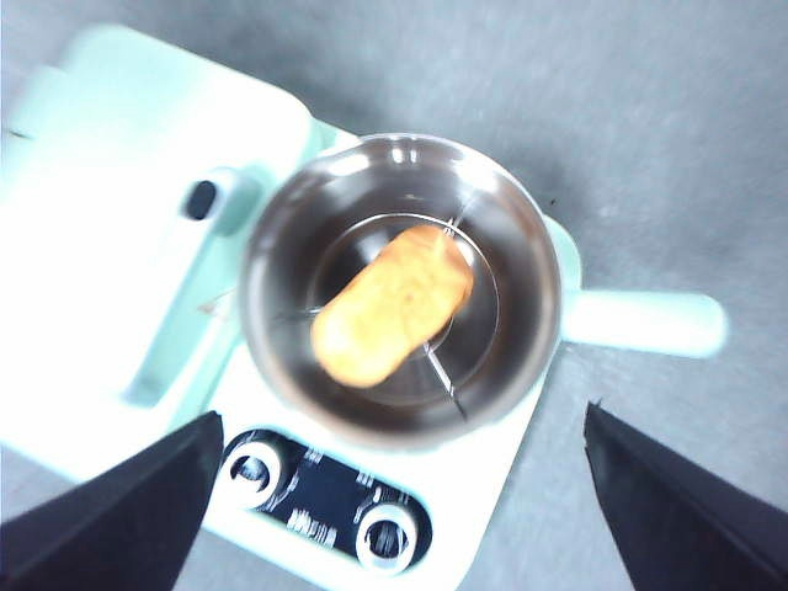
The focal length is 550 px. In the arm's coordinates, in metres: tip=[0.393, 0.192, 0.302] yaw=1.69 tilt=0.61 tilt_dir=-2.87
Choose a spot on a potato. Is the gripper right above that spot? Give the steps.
Potato: at (392, 303)
Going straight down, the gripper lands at: (434, 426)
Error right in the picture ≈ -0.020 m
Error up in the picture ≈ 0.057 m
Picture right, in the arm's axes = (cos(yaw), sin(yaw)) = (cos(1.69), sin(1.69)) = (-0.119, 0.993)
Picture up, in the arm's axes = (-sin(yaw), cos(yaw)) = (-0.993, -0.119)
Move = error right · picture right + error up · picture up = -0.020 · (-0.119, 0.993) + 0.057 · (-0.993, -0.119) = (-0.054, -0.027) m
Target = tip + move = (0.393, 0.192) + (-0.054, -0.027) = (0.339, 0.165) m
Distance to move = √((-0.054)² + (-0.027)²) = 0.060 m
Lined up (within 0.02 m)? 0.060 ≥ 0.02, so no
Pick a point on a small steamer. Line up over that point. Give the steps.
Small steamer: at (516, 246)
Going straight down, the gripper lands at: (434, 426)
Error right in the picture ≈ 0.039 m
Error up in the picture ≈ 0.083 m
Picture right, in the arm's axes = (cos(yaw), sin(yaw)) = (cos(1.69), sin(1.69)) = (-0.119, 0.993)
Picture up, in the arm's axes = (-sin(yaw), cos(yaw)) = (-0.993, -0.119)
Move = error right · picture right + error up · picture up = 0.039 · (-0.119, 0.993) + 0.083 · (-0.993, -0.119) = (-0.087, 0.029) m
Target = tip + move = (0.393, 0.192) + (-0.087, 0.029) = (0.306, 0.221) m
Distance to move = √((-0.087)² + 0.029²) = 0.092 m
Lined up before moving (within 0.02 m)? 0.092 ≥ 0.02, so no
